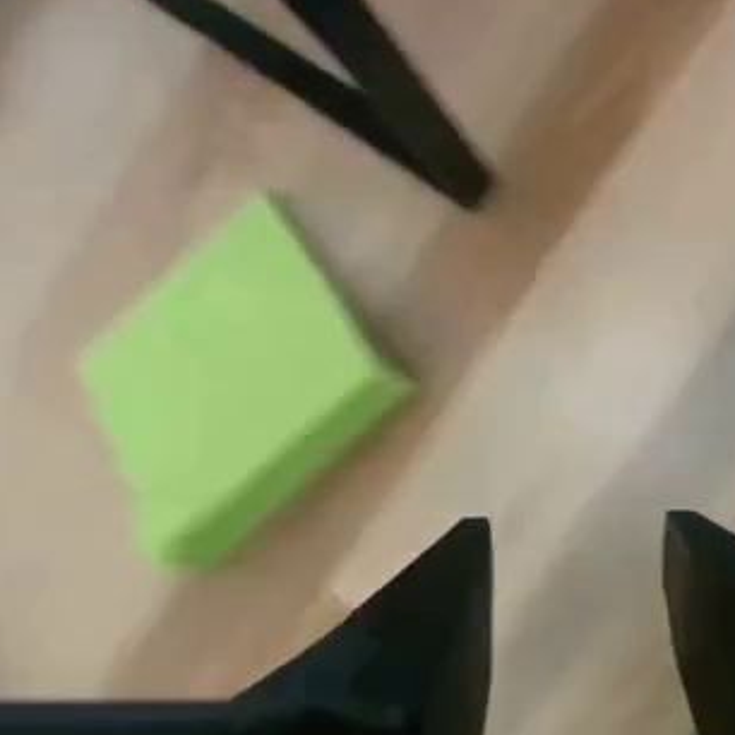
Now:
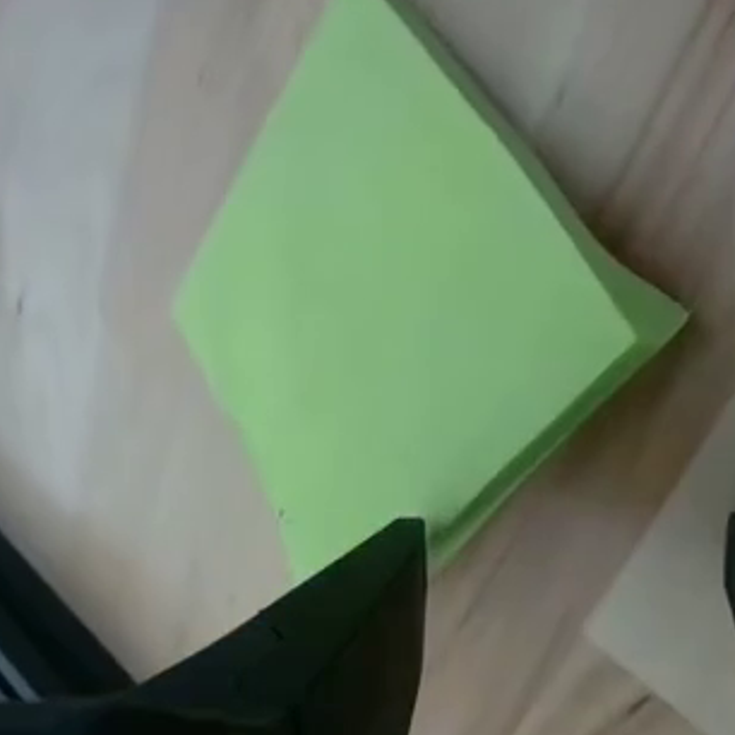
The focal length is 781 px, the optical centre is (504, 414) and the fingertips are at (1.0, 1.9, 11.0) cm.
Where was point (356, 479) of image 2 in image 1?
[194, 466]
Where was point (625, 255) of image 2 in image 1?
[382, 348]
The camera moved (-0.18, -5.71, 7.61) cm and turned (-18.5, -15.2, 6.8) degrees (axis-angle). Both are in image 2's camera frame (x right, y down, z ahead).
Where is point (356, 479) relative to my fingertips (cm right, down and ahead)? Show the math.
Same point in image 1: (194, 466)
Lens distortion: small
With the camera's turn undone = (194, 466) rotated by (18.5, 15.2, -6.8) degrees = (405, 237)
Shift in y = 237 − 479 = -242 px
Pixels from centre = 237 − 414 = -177 px
Depth = (focal length × move down − pixels from centre × move ahead) / shift = (781 × (-5.71) − (-177) × 7.61) / (-242) = (-4459.51 − (-1346.97)) / (-242) = -3112.54 / (-242) = 12.9 cm
Right of the camera = (x − centre x) × depth / focal length = (356 − 504) × 12.9 / 781 = -2.4 cm
Down from the camera = (y − centre y) × depth / focal length = (479 − 414) × 12.9 / 781 = 1.1 cm
Offset = (right, down, depth) − fingertips = (-2.4, 1.1, 12.9) − (1.0, 1.9, 11.0) = (-3.4, -0.8, 1.9) cm
Between the fingers? no
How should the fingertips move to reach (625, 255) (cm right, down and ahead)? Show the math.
Same point in image 1: (382, 348)
Lens distortion: small
With the camera's turn undone = (382, 348) rotated by (18.5, 15.2, -6.8) degrees = (567, 82)
Shift in y = 82 − 255 = -173 px
Pixels from centre = 82 − 414 = -332 px
Depth = (focal length × move down − pixels from centre × move ahead) / shift = (781 × (-5.71) − (-332) × 7.61) / (-173) = (-4459.51 − (-2526.52)) / (-173) = -1932.99 / (-173) = 11.2 cm
Right of the camera = (x − centre x) × depth / focal length = (625 − 504) × 11.2 / 781 = 1.7 cm
Down from the camera = (y − centre y) × depth / focal length = (255 − 414) × 11.2 / 781 = -2.3 cm
Offset = (right, down, depth) − fingertips = (1.7, -2.3, 11.2) − (1.0, 1.9, 11.0) = (0.7, -4.2, 0.2) cm
Between the fingers? no
